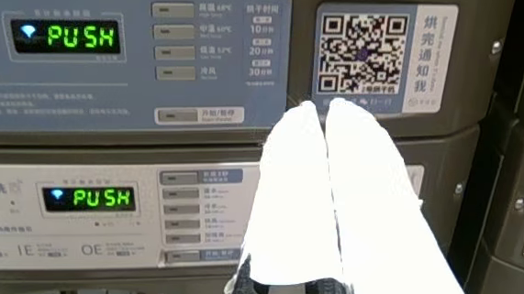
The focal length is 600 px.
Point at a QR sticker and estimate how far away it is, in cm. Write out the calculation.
Position in the image: (363, 38)
Endpoints: (320, 53), (404, 55)
Span in pixels = √((404 - 320)² + (55 - 53)²) = 84 px
Real span ≈ 6.2 cm
Distance = focal length · real span / span in pixels = 600 · 6.2 / 84 = 44.3 cm
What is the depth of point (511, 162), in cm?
51.4
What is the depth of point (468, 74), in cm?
45.6
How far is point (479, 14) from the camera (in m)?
0.427
